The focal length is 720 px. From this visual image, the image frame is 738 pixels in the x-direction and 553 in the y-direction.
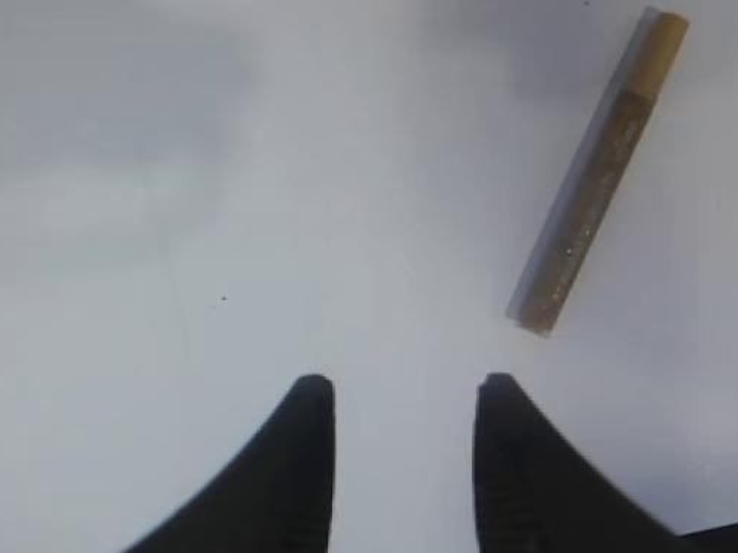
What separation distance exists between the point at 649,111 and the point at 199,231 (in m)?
0.172

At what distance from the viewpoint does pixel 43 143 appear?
0.816 feet

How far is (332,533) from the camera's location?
29.5cm

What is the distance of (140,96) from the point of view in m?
0.250

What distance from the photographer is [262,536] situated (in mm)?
75

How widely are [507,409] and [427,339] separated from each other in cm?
18.0

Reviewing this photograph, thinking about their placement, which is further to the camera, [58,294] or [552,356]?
[552,356]

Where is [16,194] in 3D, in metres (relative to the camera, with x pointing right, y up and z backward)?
(-0.120, 0.028, -0.251)

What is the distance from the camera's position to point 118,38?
245 mm

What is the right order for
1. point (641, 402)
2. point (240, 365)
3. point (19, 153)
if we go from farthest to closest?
1. point (641, 402)
2. point (240, 365)
3. point (19, 153)

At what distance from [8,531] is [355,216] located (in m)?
0.170

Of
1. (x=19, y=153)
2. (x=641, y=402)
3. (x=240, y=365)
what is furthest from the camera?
(x=641, y=402)

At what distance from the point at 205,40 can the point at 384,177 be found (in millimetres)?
79

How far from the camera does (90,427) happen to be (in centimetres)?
27.1

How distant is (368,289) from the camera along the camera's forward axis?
0.904 feet

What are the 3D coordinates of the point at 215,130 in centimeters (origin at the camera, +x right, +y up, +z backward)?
(-5.4, 5.2, -25.5)

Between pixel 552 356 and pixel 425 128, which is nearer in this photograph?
pixel 425 128

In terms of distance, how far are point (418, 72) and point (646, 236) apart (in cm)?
11.3

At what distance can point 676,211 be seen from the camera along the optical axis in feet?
0.943

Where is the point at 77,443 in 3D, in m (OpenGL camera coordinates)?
(-0.106, -0.060, -0.272)

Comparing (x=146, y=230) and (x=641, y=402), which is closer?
(x=146, y=230)

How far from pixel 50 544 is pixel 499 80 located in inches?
9.38

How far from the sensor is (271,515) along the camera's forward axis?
8.0 cm
